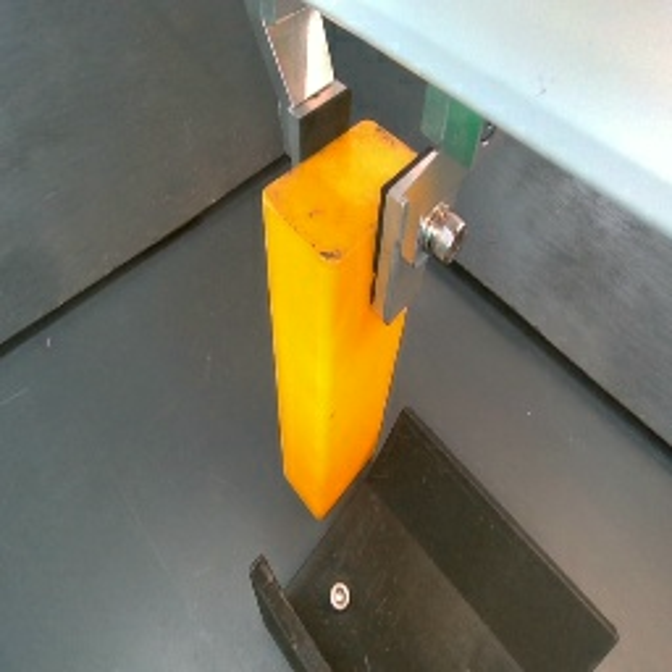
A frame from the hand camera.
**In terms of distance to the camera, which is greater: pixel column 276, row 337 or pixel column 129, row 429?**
Pixel column 129, row 429.

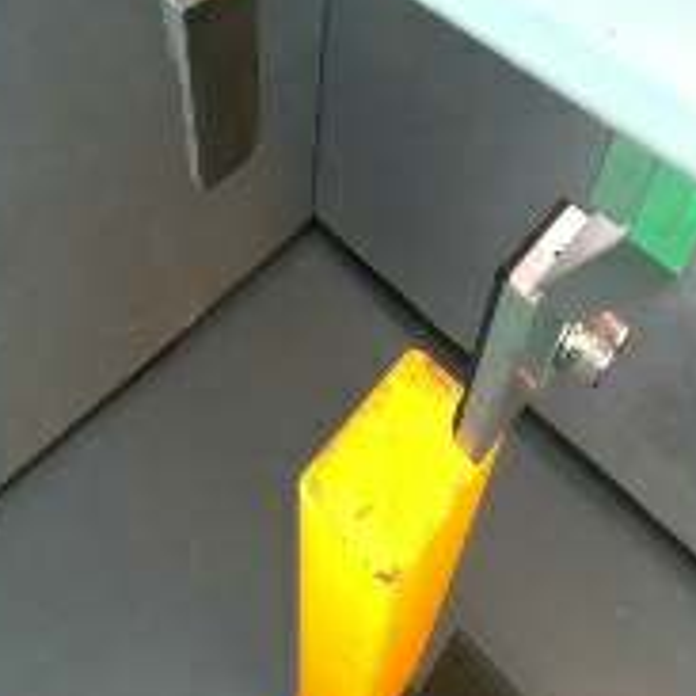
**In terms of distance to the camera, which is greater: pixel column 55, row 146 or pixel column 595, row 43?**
Pixel column 55, row 146.

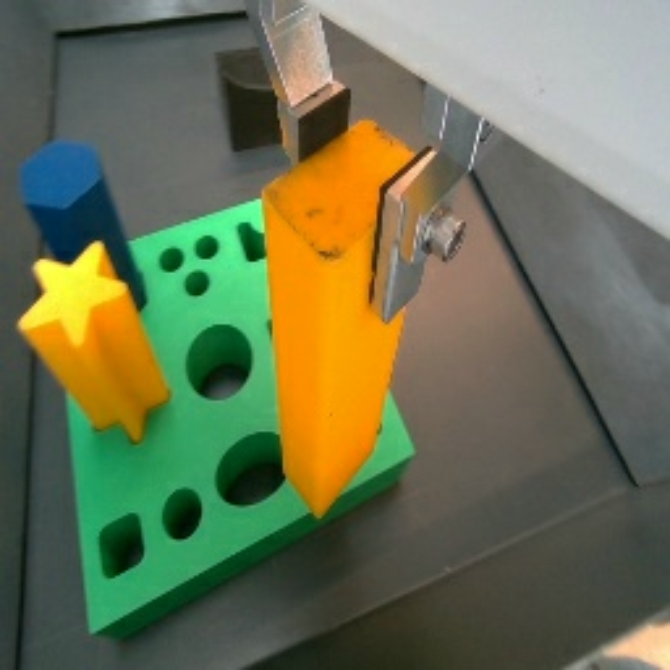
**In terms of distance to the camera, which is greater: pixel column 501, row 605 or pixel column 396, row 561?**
Pixel column 396, row 561.

